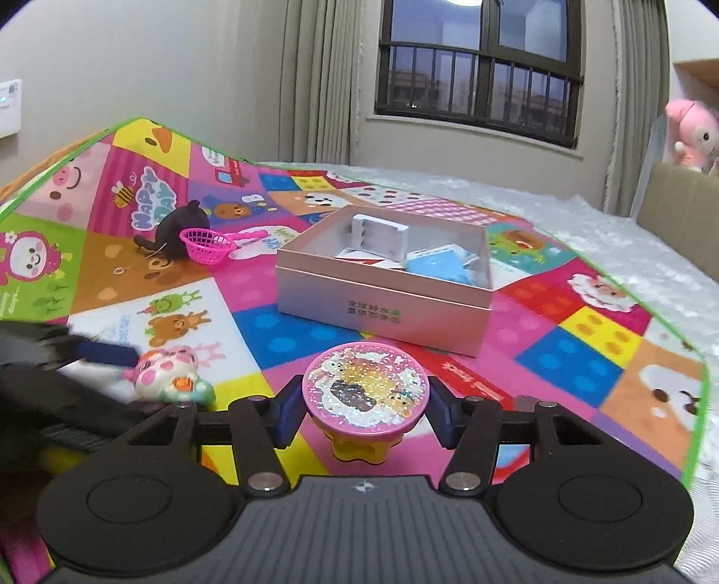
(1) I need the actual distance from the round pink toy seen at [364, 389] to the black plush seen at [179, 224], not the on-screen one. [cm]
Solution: Around 40.5 cm.
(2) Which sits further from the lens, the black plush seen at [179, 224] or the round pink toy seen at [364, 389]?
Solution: The black plush, I'd say.
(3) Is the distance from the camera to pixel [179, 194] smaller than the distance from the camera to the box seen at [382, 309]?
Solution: No.
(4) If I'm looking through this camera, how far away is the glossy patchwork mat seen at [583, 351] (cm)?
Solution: That's 29.8 cm.
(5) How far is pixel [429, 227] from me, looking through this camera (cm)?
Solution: Approximately 43.6 cm.
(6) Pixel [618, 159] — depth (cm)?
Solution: 156.6 cm or so.
